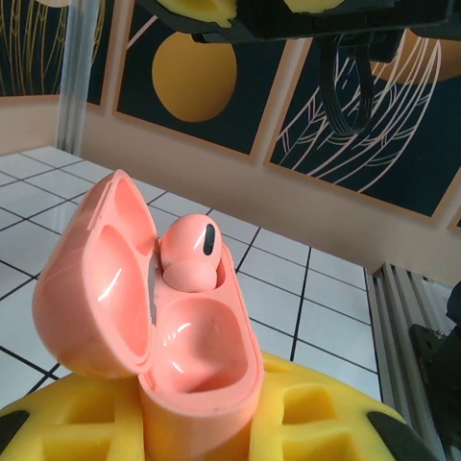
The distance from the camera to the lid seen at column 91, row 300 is 6cm.
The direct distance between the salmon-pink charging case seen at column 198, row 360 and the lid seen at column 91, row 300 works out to 3cm.
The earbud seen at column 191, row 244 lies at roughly 9cm from the camera.
